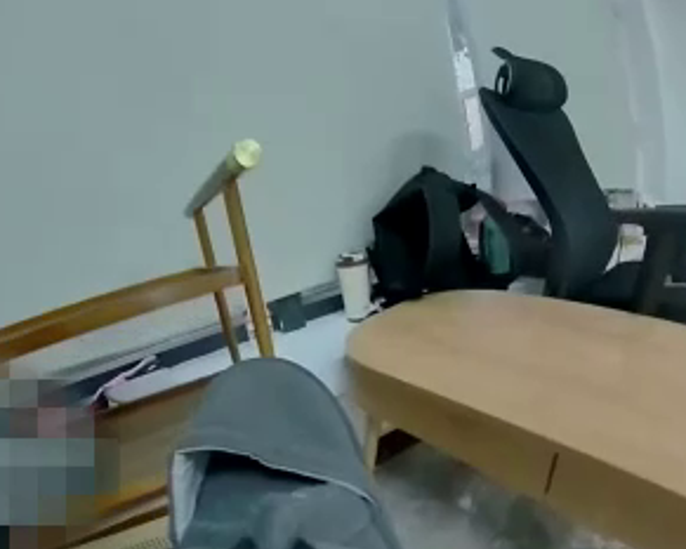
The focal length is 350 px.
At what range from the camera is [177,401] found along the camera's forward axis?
550mm

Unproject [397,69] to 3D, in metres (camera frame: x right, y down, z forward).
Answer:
(0.185, -0.656, 1.134)

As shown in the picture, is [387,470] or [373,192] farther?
[373,192]

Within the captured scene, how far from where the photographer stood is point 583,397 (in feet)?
1.464

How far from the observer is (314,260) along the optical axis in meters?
1.010

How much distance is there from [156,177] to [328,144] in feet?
1.561

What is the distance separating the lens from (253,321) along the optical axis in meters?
0.439

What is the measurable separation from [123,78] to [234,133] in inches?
11.31

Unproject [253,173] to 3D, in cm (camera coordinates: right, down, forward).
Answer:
(-21.7, -26.1, 89.3)

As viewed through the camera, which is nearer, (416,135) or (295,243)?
(295,243)

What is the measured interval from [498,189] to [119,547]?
1.685 metres

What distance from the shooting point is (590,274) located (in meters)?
0.956

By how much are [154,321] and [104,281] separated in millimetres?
147

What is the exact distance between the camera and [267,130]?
2.978 feet

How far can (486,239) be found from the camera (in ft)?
3.848

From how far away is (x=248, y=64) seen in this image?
0.865 metres

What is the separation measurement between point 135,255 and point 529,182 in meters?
0.971

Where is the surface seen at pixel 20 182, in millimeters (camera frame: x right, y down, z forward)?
(-652, -236, 576)

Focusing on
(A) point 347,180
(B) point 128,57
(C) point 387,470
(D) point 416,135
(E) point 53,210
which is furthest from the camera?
(D) point 416,135

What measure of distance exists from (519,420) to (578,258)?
2.161ft

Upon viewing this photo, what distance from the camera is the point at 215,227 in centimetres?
84.3

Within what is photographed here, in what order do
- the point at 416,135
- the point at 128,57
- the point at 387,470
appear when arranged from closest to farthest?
the point at 128,57
the point at 387,470
the point at 416,135

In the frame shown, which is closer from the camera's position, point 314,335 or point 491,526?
point 491,526
